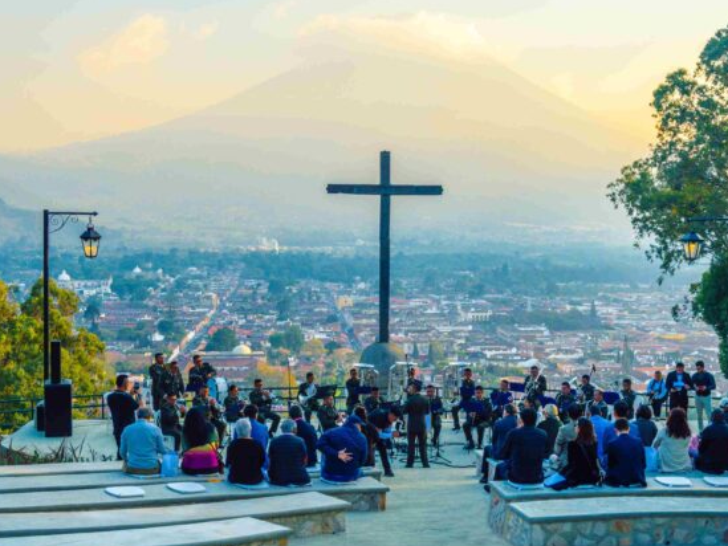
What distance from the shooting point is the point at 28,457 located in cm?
1991

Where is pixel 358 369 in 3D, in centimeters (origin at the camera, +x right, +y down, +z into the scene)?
(-11, 202, 2538)

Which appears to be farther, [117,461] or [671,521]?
[117,461]

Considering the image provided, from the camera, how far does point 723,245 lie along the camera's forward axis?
1388 inches

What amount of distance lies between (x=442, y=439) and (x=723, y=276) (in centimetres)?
1517

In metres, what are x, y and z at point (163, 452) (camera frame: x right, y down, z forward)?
(-2.69, 2.42, 16.29)

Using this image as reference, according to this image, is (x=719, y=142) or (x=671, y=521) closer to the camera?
(x=671, y=521)

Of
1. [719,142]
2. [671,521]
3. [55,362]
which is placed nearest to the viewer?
[671,521]

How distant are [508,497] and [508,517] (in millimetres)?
242

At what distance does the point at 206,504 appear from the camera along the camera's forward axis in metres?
14.7

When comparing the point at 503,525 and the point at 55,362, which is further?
the point at 55,362

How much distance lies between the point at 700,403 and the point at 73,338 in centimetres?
2923

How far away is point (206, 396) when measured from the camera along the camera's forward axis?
67.6 ft

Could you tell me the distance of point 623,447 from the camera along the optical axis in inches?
600

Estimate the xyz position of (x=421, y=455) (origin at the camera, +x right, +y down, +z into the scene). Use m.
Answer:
(1.01, 3.24, 21.40)

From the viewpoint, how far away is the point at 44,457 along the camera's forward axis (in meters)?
19.9

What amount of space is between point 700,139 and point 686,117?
1.00 meters

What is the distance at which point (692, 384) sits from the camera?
2307cm

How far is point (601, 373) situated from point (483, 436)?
39.8 meters

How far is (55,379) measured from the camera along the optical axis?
2237cm

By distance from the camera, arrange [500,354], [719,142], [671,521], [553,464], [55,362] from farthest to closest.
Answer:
[500,354] → [719,142] → [55,362] → [553,464] → [671,521]

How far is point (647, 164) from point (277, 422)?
62.3 feet

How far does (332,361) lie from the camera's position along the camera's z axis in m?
69.2
